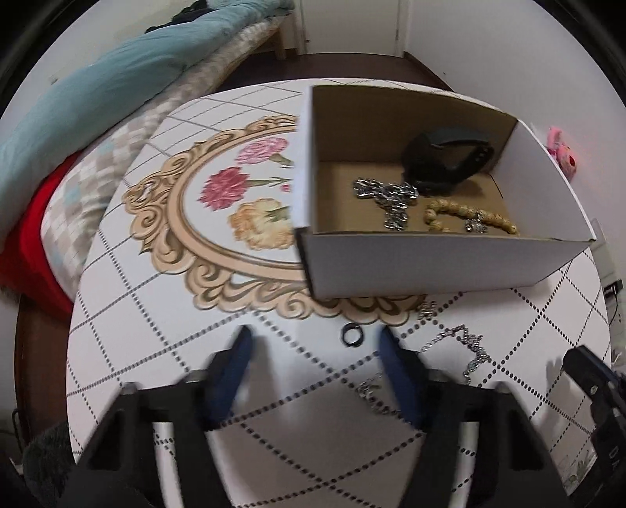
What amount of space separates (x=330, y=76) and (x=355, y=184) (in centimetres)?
153.5

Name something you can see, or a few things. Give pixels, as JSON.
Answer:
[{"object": "black ring", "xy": [352, 335]}]

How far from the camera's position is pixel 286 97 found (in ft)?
0.811

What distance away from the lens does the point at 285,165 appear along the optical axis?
18.8 cm

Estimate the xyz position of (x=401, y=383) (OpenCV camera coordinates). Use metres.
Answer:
(0.035, 0.048, 0.084)

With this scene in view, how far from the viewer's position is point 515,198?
0.146 metres

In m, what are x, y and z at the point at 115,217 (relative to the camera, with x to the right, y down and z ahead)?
(-0.210, -0.050, 0.184)

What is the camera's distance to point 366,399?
0.113m

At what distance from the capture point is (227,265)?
15.1cm

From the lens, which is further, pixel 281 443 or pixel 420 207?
pixel 420 207

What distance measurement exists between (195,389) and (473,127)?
0.236 m

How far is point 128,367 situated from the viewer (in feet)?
0.402

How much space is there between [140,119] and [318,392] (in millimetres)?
460

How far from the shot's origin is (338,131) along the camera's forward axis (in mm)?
157

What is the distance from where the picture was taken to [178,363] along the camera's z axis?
0.409 ft

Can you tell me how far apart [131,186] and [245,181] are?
0.497 feet

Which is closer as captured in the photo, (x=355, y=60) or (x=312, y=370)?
(x=312, y=370)

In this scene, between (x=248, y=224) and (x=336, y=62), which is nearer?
(x=248, y=224)
